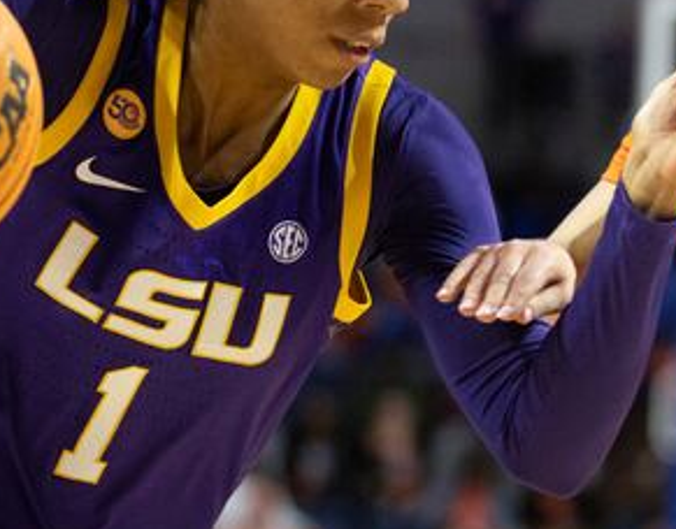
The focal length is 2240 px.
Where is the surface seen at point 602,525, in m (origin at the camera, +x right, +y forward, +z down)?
(1.27, 10.84, 1.25)

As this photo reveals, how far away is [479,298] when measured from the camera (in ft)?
10.3

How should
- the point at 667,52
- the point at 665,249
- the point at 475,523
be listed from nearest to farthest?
the point at 665,249
the point at 667,52
the point at 475,523

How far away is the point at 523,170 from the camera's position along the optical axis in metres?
12.6

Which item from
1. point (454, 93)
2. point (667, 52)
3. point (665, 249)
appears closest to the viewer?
point (665, 249)

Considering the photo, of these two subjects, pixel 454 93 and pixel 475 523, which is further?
pixel 454 93

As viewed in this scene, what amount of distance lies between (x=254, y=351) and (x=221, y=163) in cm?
29

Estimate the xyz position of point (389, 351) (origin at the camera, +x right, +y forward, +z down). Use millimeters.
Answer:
(264, 11612, 449)

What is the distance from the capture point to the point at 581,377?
3.12 meters

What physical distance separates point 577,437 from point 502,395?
0.45 feet

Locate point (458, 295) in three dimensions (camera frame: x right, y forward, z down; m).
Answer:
(0.17, 3.20, 0.04)

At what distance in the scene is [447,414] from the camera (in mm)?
11247

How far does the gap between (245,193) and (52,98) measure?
0.32m

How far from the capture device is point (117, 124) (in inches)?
130

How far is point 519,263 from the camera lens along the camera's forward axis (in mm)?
3181

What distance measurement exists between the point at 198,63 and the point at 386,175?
1.09 feet

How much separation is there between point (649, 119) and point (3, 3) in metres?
0.92

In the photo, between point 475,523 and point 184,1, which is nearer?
point 184,1

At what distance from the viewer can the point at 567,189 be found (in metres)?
12.5

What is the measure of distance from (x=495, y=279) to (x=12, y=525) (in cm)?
80

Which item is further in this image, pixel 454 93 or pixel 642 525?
pixel 454 93

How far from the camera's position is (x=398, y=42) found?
13.0 metres

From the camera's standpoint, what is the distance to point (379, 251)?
345 centimetres
